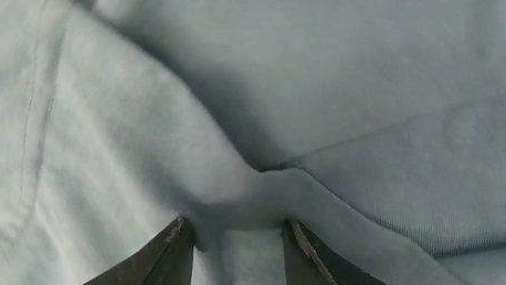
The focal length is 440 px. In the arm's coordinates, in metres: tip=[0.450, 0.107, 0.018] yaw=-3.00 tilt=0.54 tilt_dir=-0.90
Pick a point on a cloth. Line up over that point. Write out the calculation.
Cloth: pixel (358, 71)
Where the gripper would land: (236, 227)
Offset right in the image ≈ 0.035 m
Offset up in the image ≈ 0.055 m
Image right, in the arm's axes = (cos(yaw), sin(yaw)) = (cos(-3.00), sin(-3.00)) = (-0.990, -0.141)
Image up, in the arm's axes = (-sin(yaw), cos(yaw)) = (0.141, -0.990)
Move = offset right · image right + offset up · image up = 0.035 · (-0.990, -0.141) + 0.055 · (0.141, -0.990) = (-0.027, -0.059) m
Goal = tip + move = (0.450, 0.107) + (-0.027, -0.059) = (0.423, 0.048) m
Length of the move = √((-0.027)² + (-0.059)²) = 0.065 m
Already lined up (within 0.02 m)? 0.065 ≥ 0.02, so no
